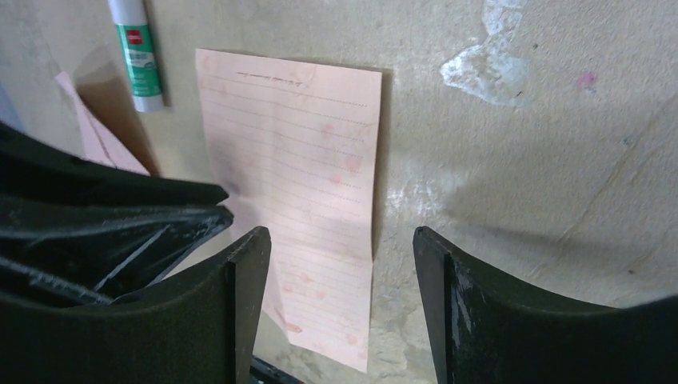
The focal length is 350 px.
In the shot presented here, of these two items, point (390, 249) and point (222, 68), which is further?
point (222, 68)

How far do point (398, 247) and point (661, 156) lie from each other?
112mm

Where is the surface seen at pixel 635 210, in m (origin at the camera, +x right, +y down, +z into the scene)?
(0.097, 0.004, 0.115)

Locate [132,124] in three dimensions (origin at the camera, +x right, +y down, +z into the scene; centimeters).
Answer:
(-19.8, -6.7, 31.9)

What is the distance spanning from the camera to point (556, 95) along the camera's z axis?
0.116 m

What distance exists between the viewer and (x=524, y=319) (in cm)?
6.1

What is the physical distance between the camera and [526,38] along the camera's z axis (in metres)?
0.114

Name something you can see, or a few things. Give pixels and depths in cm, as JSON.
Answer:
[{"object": "white glue stick", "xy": [136, 52], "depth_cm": 23.5}]

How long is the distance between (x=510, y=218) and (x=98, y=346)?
0.457 ft

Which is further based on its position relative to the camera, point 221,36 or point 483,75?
point 221,36

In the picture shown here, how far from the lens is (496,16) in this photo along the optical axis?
4.59 inches

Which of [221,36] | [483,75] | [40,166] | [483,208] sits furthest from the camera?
[221,36]

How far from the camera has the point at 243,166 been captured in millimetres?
239

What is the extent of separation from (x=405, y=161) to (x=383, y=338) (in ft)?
0.407

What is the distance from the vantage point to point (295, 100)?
18.6 centimetres

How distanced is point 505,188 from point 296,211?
129mm

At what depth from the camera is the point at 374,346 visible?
0.762ft

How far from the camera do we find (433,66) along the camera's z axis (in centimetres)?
13.6
